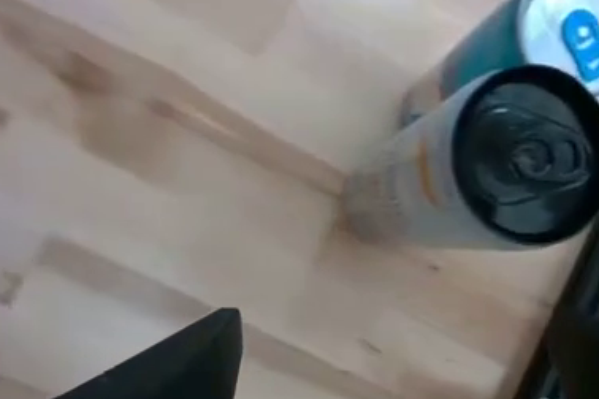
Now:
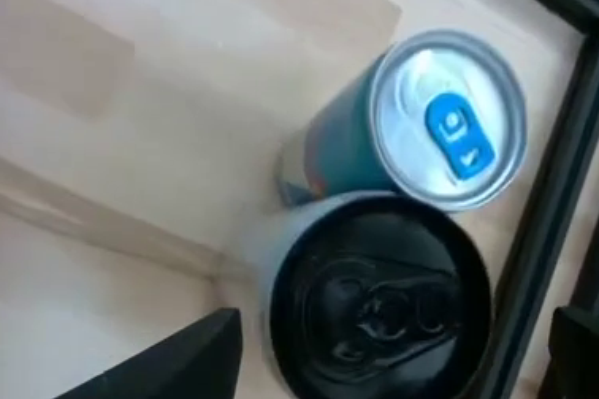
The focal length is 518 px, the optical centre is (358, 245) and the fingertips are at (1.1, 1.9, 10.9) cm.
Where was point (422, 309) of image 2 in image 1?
[559, 158]
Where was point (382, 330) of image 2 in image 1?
[532, 166]
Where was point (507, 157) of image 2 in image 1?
out of view
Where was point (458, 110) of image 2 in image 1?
[588, 25]
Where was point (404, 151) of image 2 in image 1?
[543, 51]
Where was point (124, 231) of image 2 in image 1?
[275, 151]
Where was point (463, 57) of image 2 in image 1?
out of view
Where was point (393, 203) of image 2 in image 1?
[542, 73]
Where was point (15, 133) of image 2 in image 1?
[198, 63]
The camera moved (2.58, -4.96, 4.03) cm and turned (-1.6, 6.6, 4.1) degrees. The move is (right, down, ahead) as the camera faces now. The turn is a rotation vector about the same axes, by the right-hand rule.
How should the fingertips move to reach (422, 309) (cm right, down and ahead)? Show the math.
In image 1: (559, 158)
Lens distortion: small
With the camera's turn undone = (559, 158) rotated by (1.6, -6.6, -4.1) degrees = (487, 135)
Disparity in y = 135 − 309 = -174 px
Pixels from centre = 135 − 245 = -110 px
Depth = (focal length × move down − pixels from centre × move ahead) ÷ disparity = (518 × (-4.96) − (-110) × 4.03) ÷ (-174) = (-2569.28 − (-443.3)) ÷ (-174) = -2125.98 ÷ (-174) = 12.2 cm
Right of the camera = (x − centre x) × depth ÷ focal length = (422 − 358) × 12.2 ÷ 518 = 1.5 cm
Down from the camera = (y − centre y) × depth ÷ focal length = (309 − 245) × 12.2 ÷ 518 = 1.5 cm
Offset = (right, down, depth) − fingertips = (1.5, 1.5, 12.2) − (1.1, 1.9, 10.9) = (0.4, -0.4, 1.3) cm
Between the fingers? maybe
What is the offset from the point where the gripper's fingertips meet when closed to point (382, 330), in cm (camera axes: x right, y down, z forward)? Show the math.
In image 1: (532, 166)
Lens distortion: small
With the camera's turn undone = (532, 166) rotated by (1.6, -6.6, -4.1) degrees = (462, 144)
Disparity in y = 144 − 330 = -186 px
Pixels from centre = 144 − 245 = -101 px
Depth = (focal length × move down − pixels from centre × move ahead) ÷ disparity = (518 × (-4.96) − (-101) × 4.03) ÷ (-186) = (-2569.28 − (-407.03)) ÷ (-186) = -2162.25 ÷ (-186) = 11.6 cm
Right of the camera = (x − centre x) × depth ÷ focal length = (382 − 358) × 11.6 ÷ 518 = 0.5 cm
Down from the camera = (y − centre y) × depth ÷ focal length = (330 − 245) × 11.6 ÷ 518 = 1.9 cm
Offset = (right, down, depth) − fingertips = (0.5, 1.9, 11.6) − (1.1, 1.9, 10.9) = (-0.6, 0.0, 0.7) cm
Between the fingers? maybe
